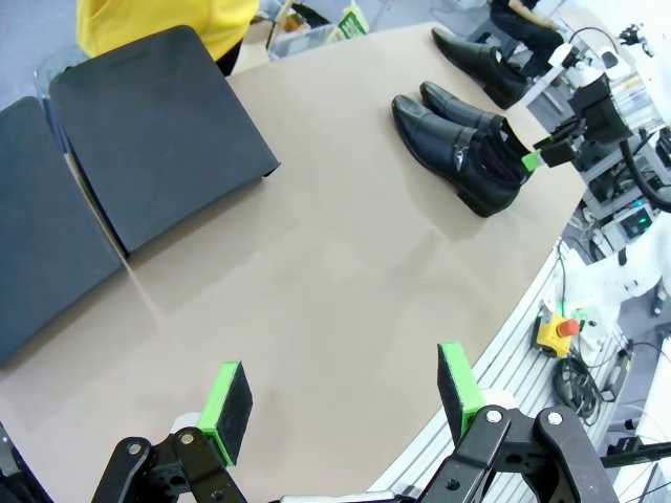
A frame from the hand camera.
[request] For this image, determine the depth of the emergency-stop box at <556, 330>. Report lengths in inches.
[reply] 28 in.
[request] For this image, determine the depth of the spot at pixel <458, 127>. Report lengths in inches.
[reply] 24 in.
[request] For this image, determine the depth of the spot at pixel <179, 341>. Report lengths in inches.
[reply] 16 in.
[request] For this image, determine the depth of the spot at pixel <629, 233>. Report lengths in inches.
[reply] 87 in.
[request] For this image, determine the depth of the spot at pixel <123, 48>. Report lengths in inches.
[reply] 15 in.
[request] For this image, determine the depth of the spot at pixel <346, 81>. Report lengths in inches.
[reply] 26 in.
